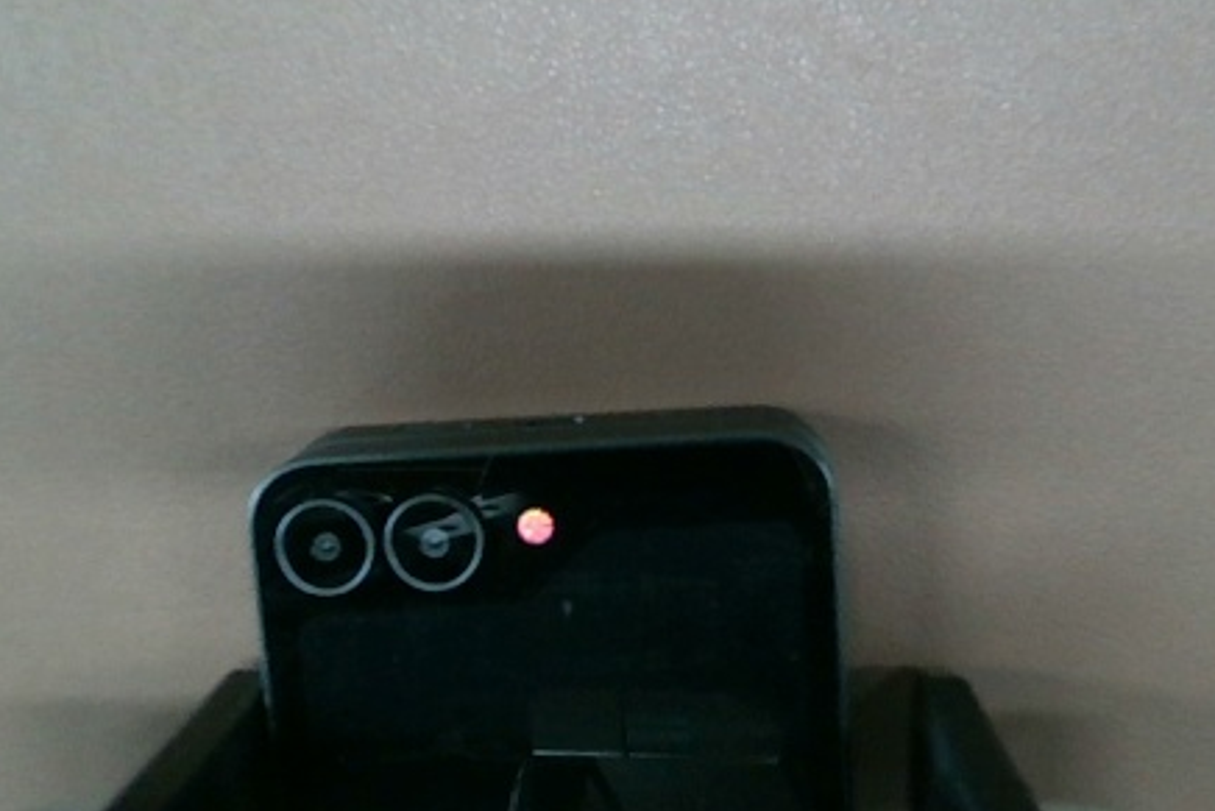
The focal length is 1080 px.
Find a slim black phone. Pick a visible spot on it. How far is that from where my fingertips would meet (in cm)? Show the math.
Where the fingertips would meet: pixel (601, 702), depth ≈ 16.4 cm
Slim black phone: pixel (558, 698), depth ≈ 12.5 cm
Forward = object depth - fingertip depth = 12.5 - 16.4 = -3.9 cm
Right of the fingertips ≈ -0.2 cm
Down from the fingertips ≈ -1.5 cm
Distance = √(forward² + right² + down²) = √((-3.9)² + (-0.2)² + (-1.5)²) = 4.2 cm
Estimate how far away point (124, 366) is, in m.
0.140
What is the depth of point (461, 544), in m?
0.124
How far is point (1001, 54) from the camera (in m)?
0.132
